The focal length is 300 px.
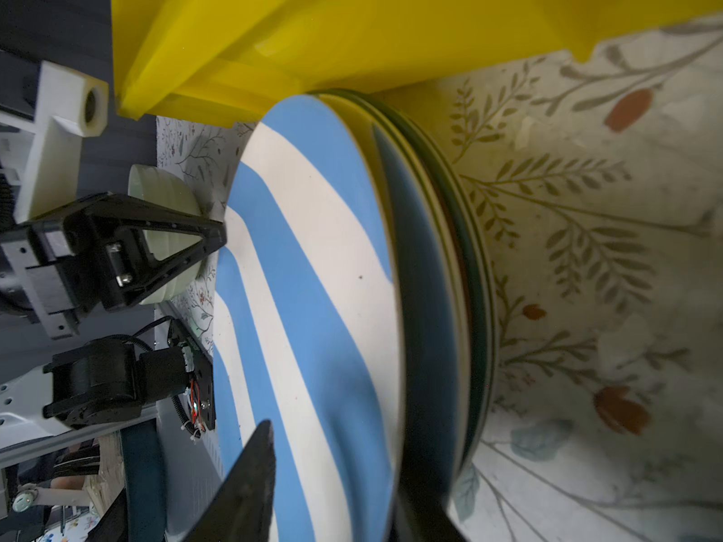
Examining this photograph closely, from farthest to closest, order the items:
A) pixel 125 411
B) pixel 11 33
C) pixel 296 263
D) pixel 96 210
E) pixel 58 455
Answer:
pixel 58 455 → pixel 11 33 → pixel 125 411 → pixel 96 210 → pixel 296 263

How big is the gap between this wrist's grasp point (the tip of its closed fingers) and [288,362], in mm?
44

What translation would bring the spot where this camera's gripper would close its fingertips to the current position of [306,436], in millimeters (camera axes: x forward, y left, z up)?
(22, 9, -11)

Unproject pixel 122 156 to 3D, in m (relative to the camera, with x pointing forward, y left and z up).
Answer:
(0.533, 0.464, 0.207)

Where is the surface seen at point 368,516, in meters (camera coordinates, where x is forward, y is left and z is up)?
(0.077, -0.001, -0.057)

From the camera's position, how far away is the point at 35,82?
0.451ft

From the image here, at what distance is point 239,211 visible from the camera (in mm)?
187

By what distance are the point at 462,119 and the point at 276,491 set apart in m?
0.13

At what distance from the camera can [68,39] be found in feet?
1.46

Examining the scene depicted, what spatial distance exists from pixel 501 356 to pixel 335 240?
0.07 meters

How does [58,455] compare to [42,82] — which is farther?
[58,455]

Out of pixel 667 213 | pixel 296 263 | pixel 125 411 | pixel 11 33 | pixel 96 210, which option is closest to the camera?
pixel 667 213

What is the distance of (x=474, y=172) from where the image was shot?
0.12m

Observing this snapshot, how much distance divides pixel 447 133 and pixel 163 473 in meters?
0.81

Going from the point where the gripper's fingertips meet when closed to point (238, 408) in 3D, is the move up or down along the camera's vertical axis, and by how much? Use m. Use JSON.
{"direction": "down", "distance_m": 0.033}

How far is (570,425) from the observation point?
0.11 meters

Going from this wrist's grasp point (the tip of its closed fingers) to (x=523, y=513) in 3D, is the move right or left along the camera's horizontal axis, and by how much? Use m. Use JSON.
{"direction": "right", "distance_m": 0.070}

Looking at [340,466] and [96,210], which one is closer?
[340,466]

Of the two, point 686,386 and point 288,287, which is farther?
point 288,287

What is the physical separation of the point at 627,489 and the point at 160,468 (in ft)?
2.63

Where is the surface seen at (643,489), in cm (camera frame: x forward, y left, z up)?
(9.7, -7.8, -5.7)

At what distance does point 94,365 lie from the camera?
1.038 feet

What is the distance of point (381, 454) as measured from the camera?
7.5cm

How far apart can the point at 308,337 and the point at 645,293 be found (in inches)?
4.02

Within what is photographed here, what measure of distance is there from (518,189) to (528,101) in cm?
2.7

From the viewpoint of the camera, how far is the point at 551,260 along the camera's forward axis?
10.8 centimetres

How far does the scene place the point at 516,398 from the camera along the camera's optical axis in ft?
0.39
